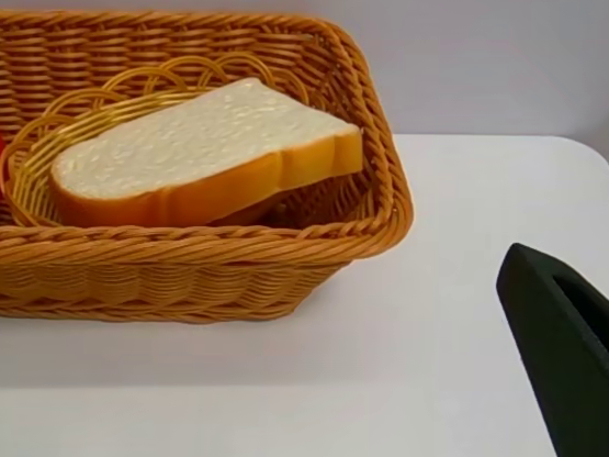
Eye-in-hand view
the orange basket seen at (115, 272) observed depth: 31.6 centimeters
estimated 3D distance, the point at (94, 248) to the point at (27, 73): 19.0 centimeters
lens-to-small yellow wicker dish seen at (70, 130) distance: 38.1 centimeters
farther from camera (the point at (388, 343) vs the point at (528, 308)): The point at (388, 343)
